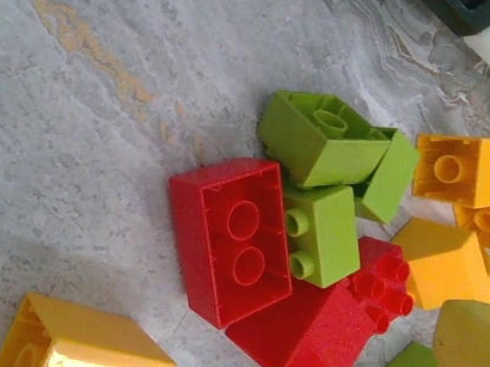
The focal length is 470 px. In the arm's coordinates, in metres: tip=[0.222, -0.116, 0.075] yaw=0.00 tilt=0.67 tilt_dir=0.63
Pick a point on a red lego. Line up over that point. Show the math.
Red lego: at (233, 239)
Going straight down, the gripper lands at: (89, 249)
Offset right in the picture: about 0.044 m
Offset up in the picture: about 0.001 m
Picture right, in the arm's axes = (cos(yaw), sin(yaw)) = (cos(0.00), sin(0.00)) = (1.000, 0.000)
Picture up, in the arm's axes = (-sin(yaw), cos(yaw)) = (0.000, 1.000)
Move = offset right * picture right + offset up * picture up = 0.044 * (1.000, 0.000) + 0.001 * (0.000, 1.000) = (0.044, 0.001) m
Target = tip + move = (0.222, -0.116) + (0.044, 0.001) = (0.266, -0.115) m
Distance to move = sqrt(0.044^2 + 0.001^2) = 0.044 m
Lined up before the move (within 0.02 m)? 0.044 >= 0.02, so no
